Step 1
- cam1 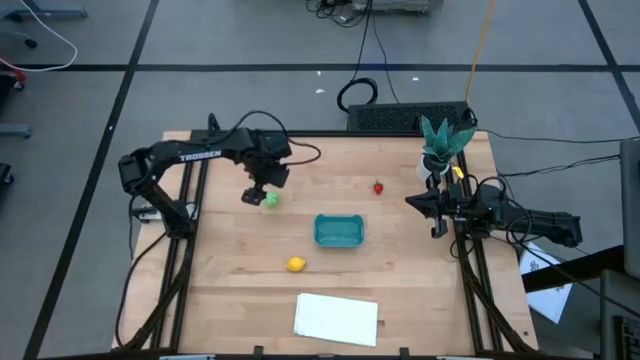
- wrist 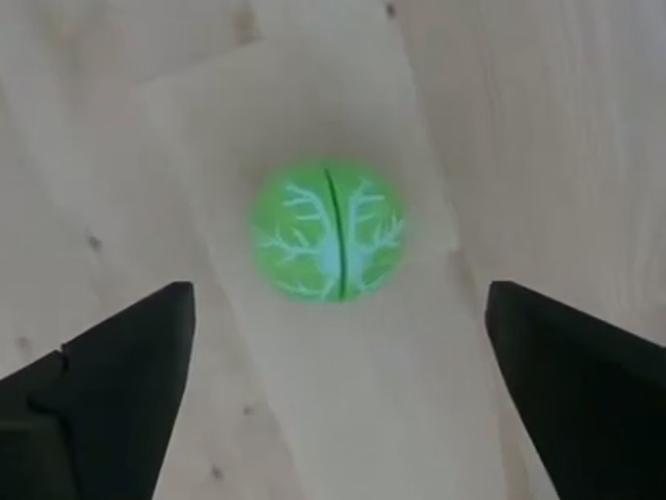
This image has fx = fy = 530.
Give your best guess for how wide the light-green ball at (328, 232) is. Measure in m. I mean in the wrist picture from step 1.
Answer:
around 0.048 metres
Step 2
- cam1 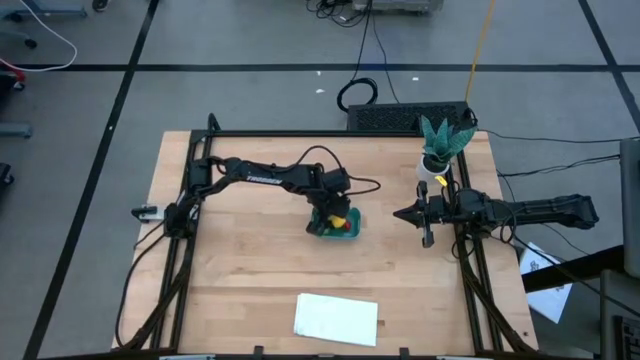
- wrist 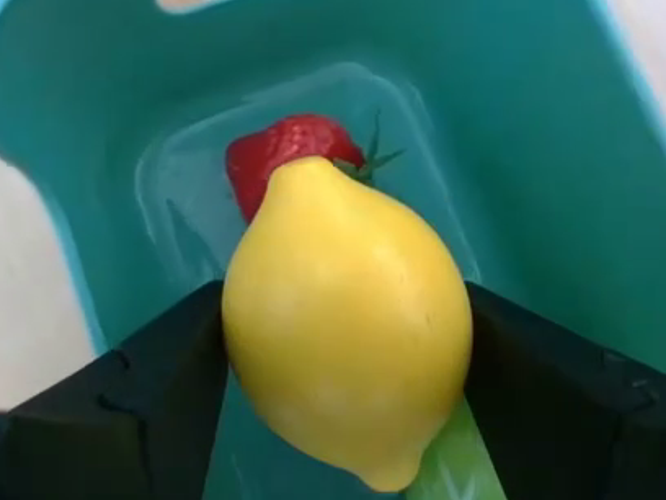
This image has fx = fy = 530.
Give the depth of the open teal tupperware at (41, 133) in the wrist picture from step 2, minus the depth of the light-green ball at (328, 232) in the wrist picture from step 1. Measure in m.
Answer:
-0.056 metres
